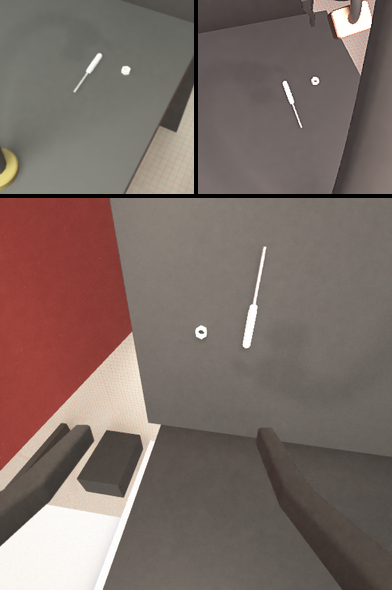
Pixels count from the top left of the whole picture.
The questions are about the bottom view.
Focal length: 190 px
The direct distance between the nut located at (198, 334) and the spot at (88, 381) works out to 1.495 metres.
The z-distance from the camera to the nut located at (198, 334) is 0.359 metres.
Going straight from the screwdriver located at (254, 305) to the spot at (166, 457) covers 0.537 metres.
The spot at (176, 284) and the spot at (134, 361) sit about 1.140 metres from each other.
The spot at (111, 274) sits 0.784 metres from the camera.
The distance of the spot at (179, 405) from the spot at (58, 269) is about 0.506 metres.
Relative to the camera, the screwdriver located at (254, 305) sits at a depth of 0.310 metres.
